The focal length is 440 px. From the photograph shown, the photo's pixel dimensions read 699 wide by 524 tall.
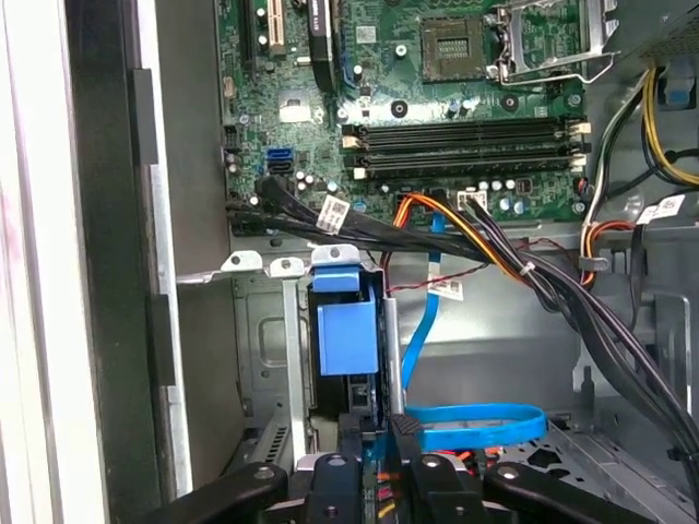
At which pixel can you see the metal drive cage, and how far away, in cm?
(268,340), 31.6 cm

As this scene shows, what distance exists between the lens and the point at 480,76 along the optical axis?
29.1 centimetres

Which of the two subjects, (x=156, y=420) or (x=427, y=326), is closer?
(x=156, y=420)

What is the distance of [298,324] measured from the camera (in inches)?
6.42

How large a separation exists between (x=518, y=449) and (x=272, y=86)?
11.58 inches

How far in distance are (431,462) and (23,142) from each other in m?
0.162

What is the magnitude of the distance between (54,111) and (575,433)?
34.8 cm

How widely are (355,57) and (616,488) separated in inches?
11.79

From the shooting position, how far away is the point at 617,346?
0.724ft

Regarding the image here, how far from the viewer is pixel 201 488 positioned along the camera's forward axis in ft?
0.336

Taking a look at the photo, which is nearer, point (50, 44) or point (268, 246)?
point (50, 44)

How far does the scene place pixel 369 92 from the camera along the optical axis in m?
0.294

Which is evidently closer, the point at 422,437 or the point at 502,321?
the point at 422,437

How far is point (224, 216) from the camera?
0.287m

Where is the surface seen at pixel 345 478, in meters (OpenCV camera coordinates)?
(0.000, 0.052, 0.106)

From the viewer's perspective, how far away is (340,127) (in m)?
0.295

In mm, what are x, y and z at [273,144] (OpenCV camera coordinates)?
(-50, -83, 295)

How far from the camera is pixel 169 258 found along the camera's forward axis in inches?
5.87
